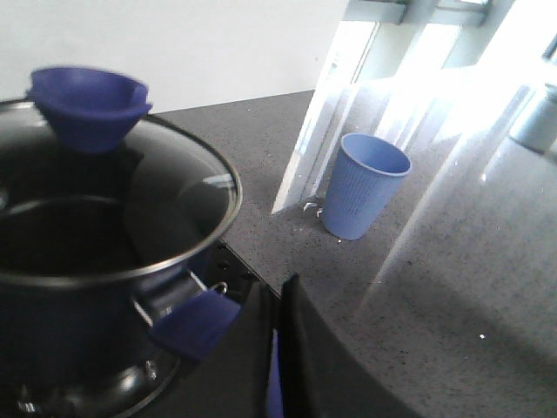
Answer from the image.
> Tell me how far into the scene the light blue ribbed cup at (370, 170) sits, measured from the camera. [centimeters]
Approximately 43.2cm.
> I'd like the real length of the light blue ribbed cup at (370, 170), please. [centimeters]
12.0cm, roughly.
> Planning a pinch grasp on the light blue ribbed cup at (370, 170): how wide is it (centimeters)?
roughly 6.7cm
